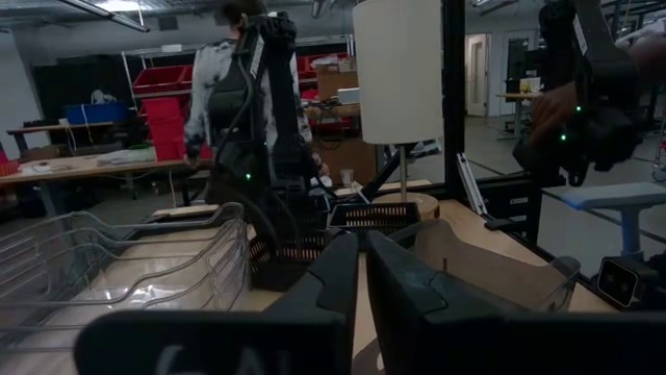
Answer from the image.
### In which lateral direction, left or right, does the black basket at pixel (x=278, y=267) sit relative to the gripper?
left

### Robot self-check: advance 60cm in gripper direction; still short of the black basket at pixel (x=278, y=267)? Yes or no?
no

